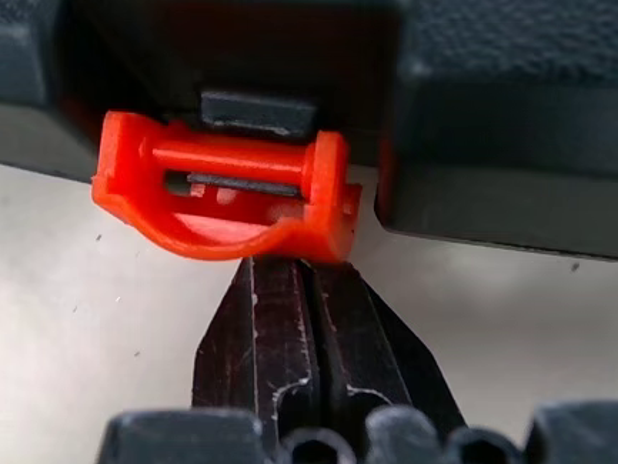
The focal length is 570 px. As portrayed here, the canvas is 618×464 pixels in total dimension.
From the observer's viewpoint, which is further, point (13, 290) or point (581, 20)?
point (13, 290)

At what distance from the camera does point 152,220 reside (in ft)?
0.225

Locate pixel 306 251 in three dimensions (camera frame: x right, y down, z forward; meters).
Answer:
(-0.001, 0.003, 0.081)

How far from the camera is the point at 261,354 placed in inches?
2.58

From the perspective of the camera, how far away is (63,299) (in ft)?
0.355

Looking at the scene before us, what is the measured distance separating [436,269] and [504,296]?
0.013 m

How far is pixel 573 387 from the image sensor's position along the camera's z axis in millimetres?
100

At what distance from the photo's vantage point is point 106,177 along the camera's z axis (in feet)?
0.209

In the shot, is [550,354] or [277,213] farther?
[550,354]

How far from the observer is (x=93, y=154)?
0.075 m

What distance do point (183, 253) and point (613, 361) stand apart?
0.077 metres

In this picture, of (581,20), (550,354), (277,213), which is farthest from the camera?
(550,354)

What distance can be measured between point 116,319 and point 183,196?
0.045m

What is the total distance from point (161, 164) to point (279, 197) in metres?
0.016

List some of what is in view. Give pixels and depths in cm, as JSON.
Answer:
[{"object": "orange latch", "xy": [226, 189], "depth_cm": 7.5}]

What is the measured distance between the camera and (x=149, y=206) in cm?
6.9

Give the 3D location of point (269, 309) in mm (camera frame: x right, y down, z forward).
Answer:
(-5, 10, 74)

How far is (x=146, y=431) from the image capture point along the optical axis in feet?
0.168
